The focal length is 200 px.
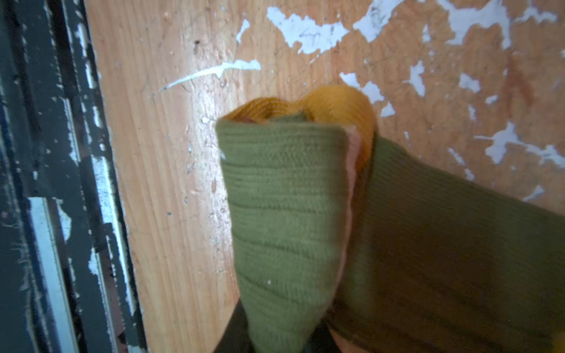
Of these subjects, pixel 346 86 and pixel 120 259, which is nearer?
pixel 346 86

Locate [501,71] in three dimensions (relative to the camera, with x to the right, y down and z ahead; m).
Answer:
(0.100, -0.041, 0.088)

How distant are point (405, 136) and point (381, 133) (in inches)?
0.45

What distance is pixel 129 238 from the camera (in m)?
0.115

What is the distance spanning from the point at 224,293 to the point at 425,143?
0.128 meters

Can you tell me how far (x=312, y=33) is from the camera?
9.4cm

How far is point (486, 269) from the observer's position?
0.286 ft

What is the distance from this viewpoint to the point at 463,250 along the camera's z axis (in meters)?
0.088

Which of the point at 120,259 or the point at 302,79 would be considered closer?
the point at 302,79

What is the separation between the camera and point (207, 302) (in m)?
0.113

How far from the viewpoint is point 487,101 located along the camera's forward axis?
8.9cm

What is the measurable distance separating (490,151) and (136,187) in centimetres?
18.0

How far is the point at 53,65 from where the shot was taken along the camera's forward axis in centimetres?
11.4

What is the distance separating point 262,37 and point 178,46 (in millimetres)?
43

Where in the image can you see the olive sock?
(287, 214)

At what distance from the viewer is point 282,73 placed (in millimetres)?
97

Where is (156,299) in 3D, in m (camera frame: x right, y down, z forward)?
(-0.070, 0.071, 0.117)

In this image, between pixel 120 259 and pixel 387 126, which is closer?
pixel 387 126
